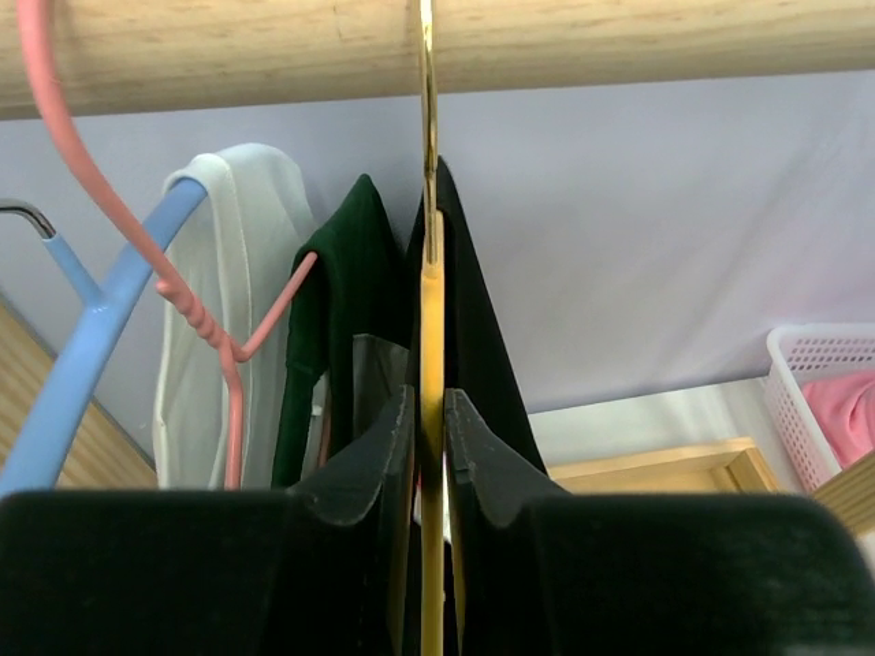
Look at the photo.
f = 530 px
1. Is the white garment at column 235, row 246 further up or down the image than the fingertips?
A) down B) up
B
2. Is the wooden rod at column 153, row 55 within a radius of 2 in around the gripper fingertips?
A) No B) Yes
A
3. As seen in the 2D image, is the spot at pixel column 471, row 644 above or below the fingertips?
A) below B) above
A
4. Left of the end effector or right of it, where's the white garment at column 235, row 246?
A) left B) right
A
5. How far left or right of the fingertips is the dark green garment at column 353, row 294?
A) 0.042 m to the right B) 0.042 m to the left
B
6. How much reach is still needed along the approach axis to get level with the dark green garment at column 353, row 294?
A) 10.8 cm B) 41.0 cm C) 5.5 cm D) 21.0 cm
A
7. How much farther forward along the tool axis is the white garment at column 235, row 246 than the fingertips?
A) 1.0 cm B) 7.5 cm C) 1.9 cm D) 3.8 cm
B
